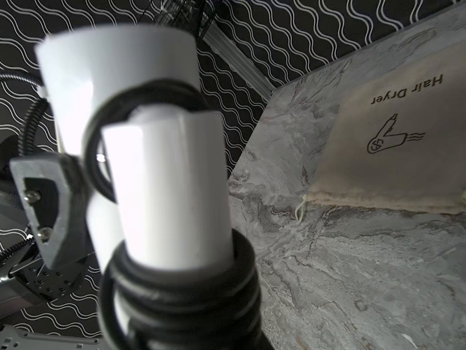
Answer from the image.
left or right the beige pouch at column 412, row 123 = right
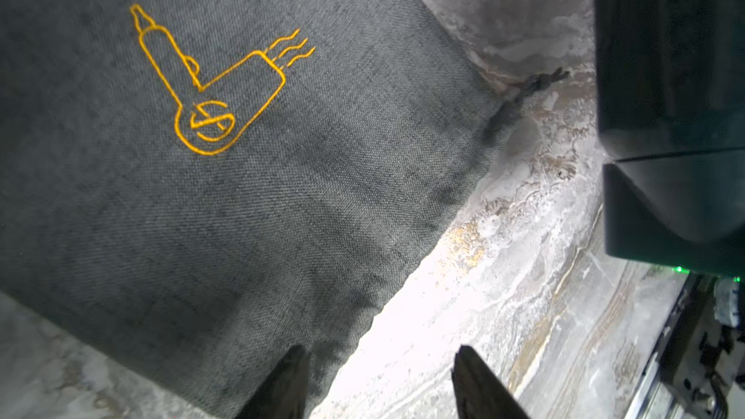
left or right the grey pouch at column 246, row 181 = left
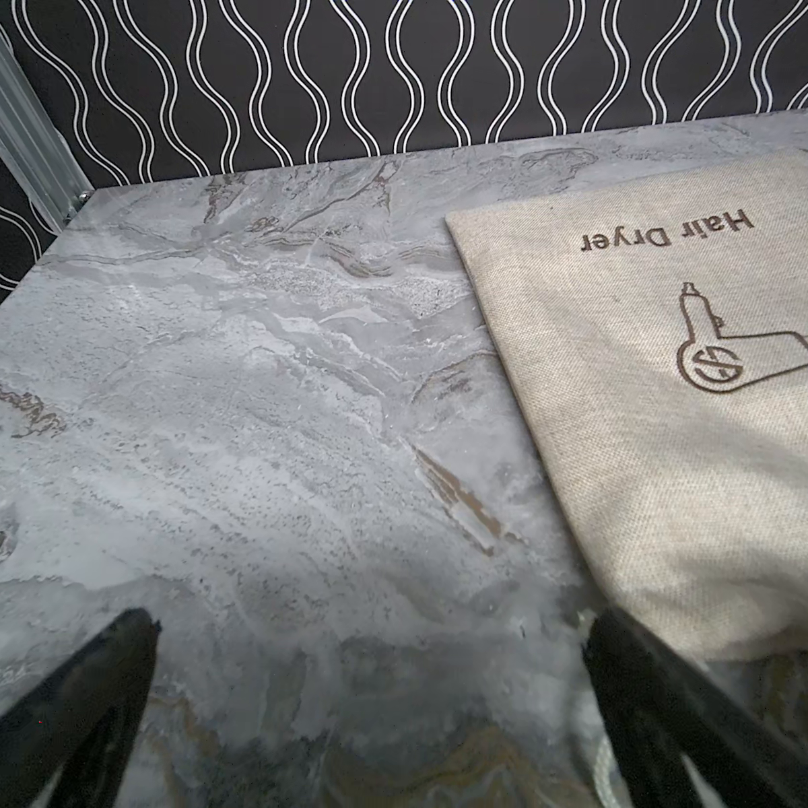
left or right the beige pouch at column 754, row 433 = right
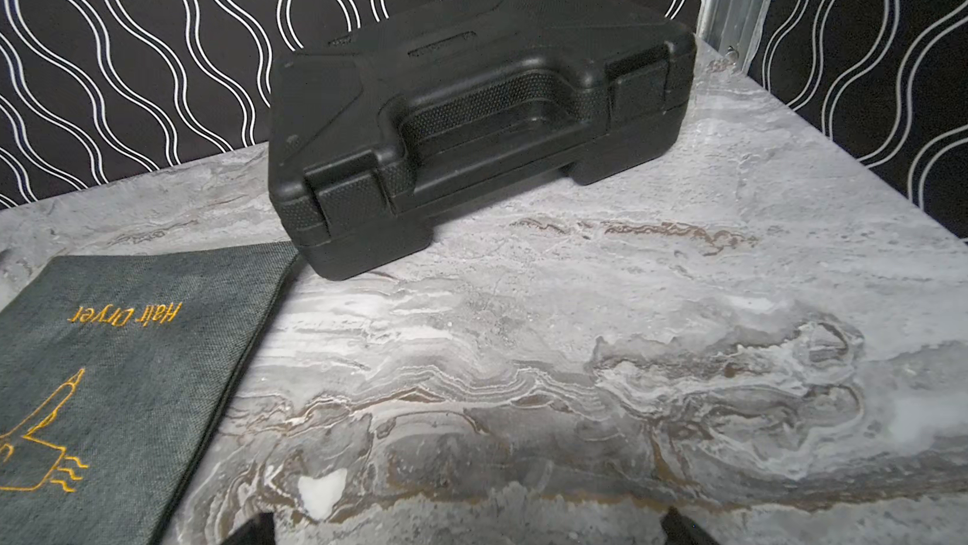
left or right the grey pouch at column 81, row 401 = left
